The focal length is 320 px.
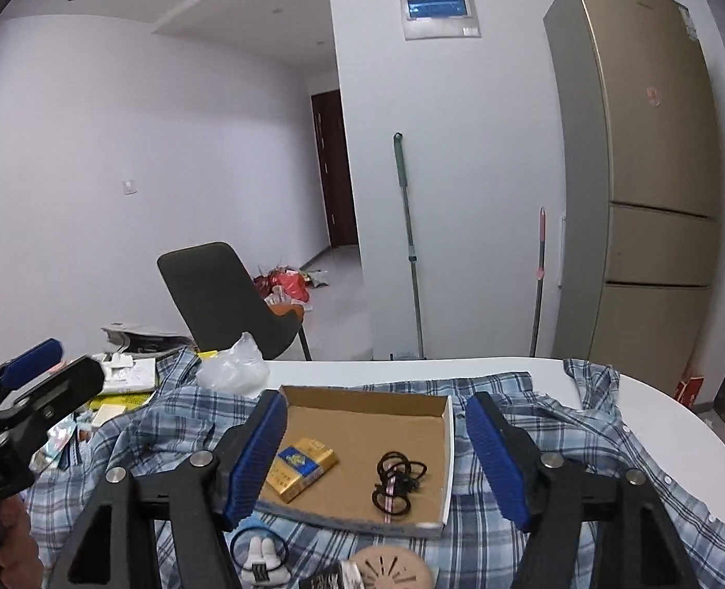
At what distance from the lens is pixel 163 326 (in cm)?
173.2

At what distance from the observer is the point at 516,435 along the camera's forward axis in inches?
3.18

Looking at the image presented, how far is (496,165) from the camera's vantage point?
1173 millimetres

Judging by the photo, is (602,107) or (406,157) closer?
(602,107)

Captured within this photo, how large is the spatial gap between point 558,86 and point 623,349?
106.3 cm

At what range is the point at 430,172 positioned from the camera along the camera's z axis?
126.5cm

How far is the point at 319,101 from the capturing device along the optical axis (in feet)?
11.996

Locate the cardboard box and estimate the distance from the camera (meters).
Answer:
[448, 464], 0.293 meters

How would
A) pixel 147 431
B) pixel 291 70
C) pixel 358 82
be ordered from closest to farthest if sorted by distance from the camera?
pixel 147 431 → pixel 358 82 → pixel 291 70

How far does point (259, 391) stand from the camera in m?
0.503

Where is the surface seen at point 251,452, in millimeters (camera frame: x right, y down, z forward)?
(-32, 45, 80)

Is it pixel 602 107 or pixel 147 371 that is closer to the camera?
pixel 147 371

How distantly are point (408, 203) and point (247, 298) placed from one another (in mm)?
778

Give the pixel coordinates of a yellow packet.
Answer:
[300, 466]

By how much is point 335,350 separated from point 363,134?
4.328 ft

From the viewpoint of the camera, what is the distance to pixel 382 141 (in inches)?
49.81

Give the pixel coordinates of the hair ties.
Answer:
(398, 482)

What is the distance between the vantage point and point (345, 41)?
3.624 feet

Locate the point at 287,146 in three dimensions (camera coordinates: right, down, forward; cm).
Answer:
(-84.3, -166.2, 324.6)

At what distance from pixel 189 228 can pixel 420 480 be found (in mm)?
2205
